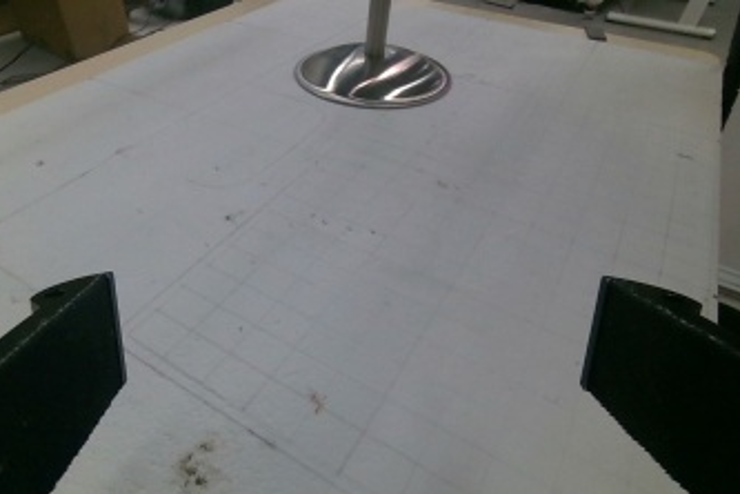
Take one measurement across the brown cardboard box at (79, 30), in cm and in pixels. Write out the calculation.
Real span ~ 48.0 cm
Opposite edges: (21, 30), (127, 30)
Span in the image = 127 - 21 = 106 px
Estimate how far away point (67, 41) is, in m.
1.969
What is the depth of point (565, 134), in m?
0.387
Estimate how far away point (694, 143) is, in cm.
38.1
